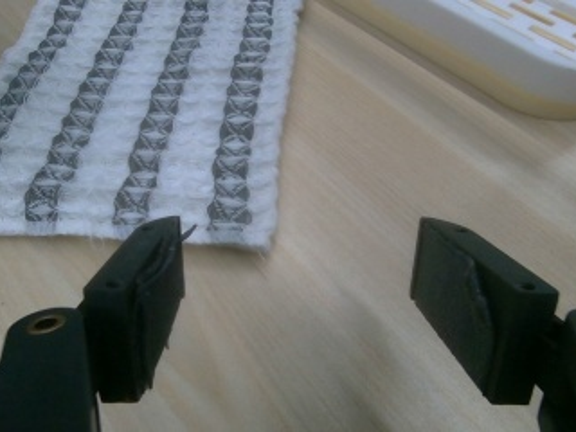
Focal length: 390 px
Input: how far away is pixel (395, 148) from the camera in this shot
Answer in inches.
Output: Approx. 6.5 inches
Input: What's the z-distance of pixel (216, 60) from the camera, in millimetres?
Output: Approx. 182 millimetres
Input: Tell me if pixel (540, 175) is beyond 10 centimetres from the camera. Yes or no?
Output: Yes
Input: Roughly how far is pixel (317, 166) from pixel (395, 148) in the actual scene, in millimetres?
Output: Approx. 34 millimetres
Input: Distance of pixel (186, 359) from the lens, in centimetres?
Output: Approx. 12.2 centimetres
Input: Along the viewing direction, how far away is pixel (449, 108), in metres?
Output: Approx. 0.177 metres
